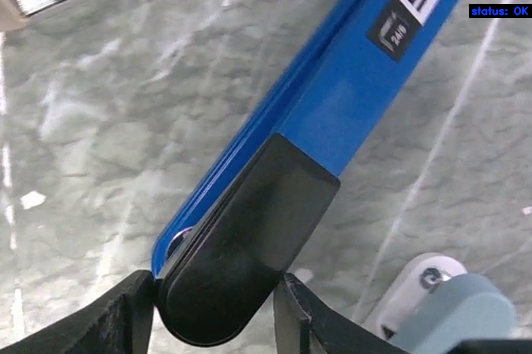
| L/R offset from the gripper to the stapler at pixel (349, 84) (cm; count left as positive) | -4.2 |
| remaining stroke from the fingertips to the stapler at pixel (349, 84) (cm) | 4.3 |
